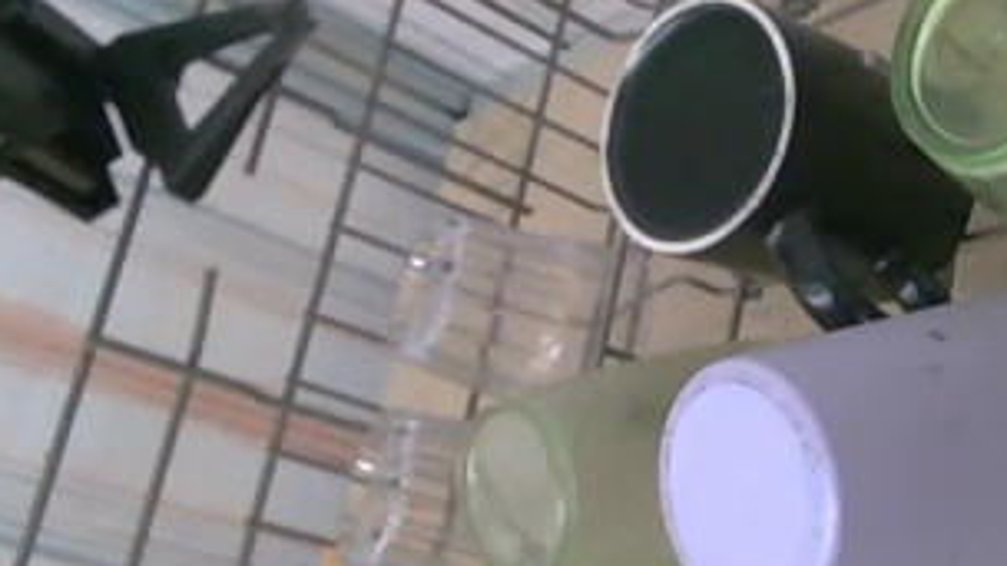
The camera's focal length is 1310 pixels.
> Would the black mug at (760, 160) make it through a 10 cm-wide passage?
yes
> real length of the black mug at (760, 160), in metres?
0.118 m
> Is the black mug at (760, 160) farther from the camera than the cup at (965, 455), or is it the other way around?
the black mug
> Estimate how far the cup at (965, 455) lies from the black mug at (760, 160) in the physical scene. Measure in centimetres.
11.7 cm
